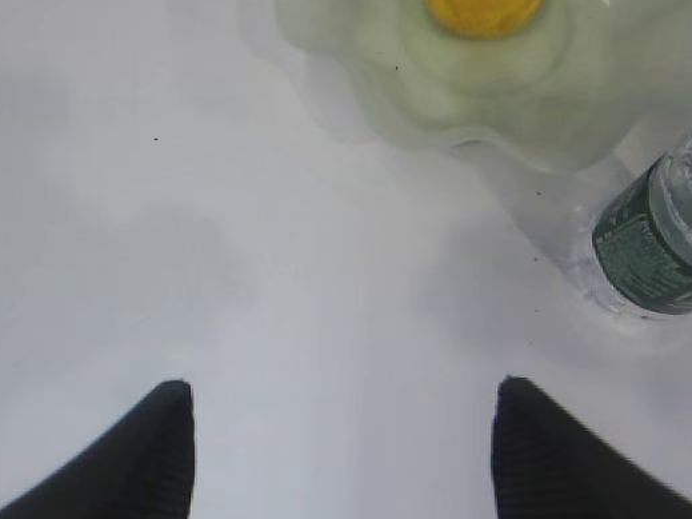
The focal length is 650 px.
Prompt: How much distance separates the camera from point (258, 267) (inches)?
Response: about 12.3 in

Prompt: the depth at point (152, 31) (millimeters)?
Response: about 348 mm

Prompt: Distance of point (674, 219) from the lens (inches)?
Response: about 9.1 in

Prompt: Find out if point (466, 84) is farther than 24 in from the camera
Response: no

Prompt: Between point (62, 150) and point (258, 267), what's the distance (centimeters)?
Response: about 11.7 cm

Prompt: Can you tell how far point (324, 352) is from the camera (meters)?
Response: about 0.303 m

